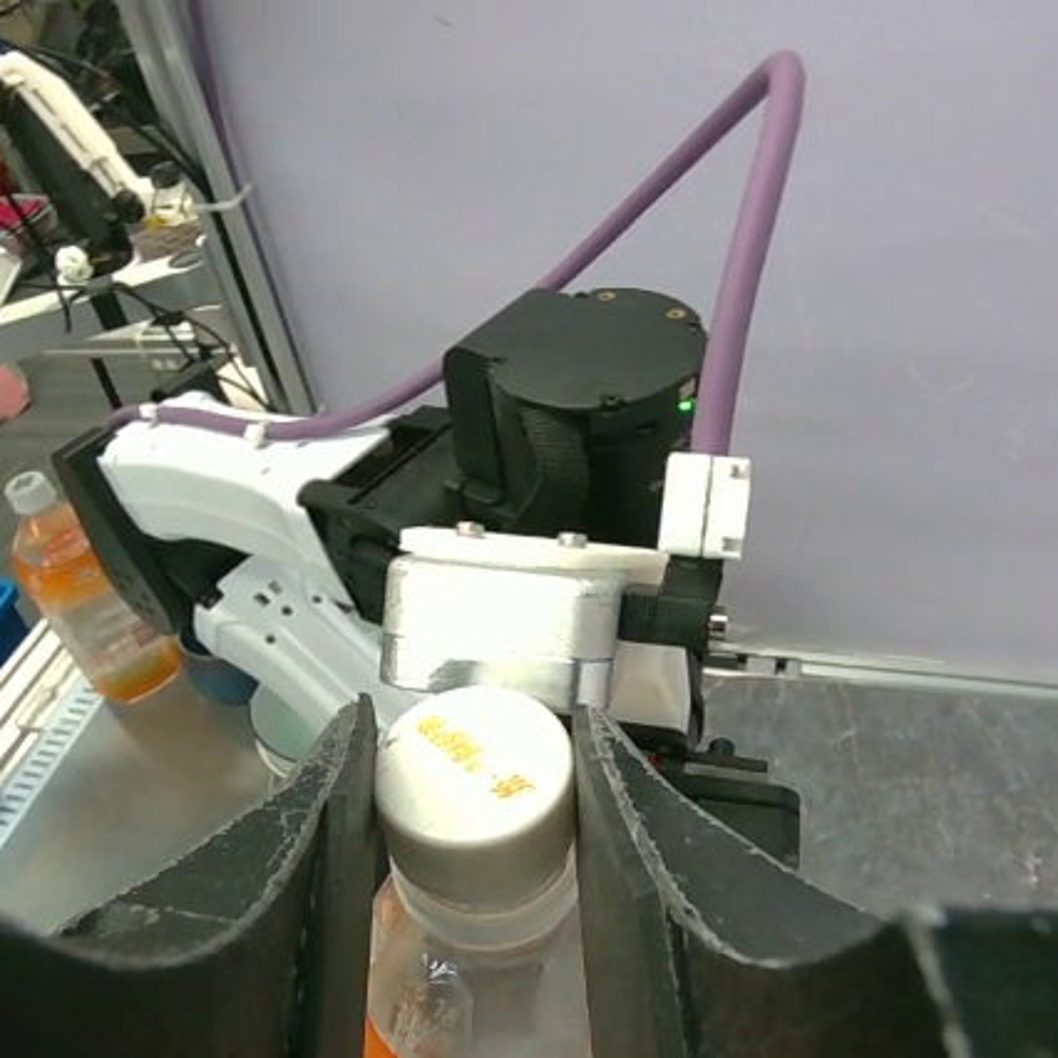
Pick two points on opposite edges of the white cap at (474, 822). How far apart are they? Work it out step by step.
Actual size ≈ 3.1 cm
Opposite edges: (474, 689), (474, 912)
Apparent size = 912 - 689 = 223 px
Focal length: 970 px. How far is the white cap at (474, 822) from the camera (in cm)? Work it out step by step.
Distance = focal length × actual size / apparent size = 970 × 3.1 / 223 = 13.5 cm
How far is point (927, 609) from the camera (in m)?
0.73
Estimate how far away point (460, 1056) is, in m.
0.15
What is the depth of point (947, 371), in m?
0.59
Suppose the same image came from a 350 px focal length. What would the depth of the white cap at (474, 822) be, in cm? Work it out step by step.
Distance = focal length × actual size / apparent size = 350 × 3.1 / 223 = 4.9 cm
